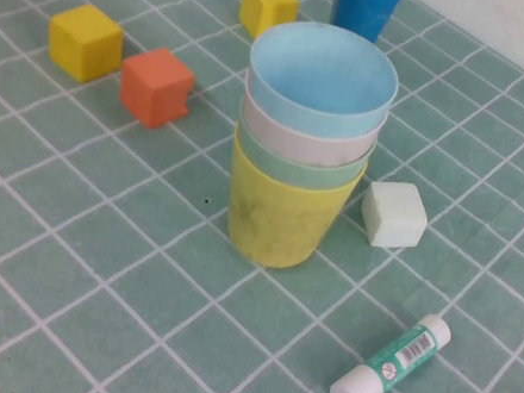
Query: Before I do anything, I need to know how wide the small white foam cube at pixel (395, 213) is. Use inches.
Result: 1.8
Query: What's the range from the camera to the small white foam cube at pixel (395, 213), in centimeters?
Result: 49.8
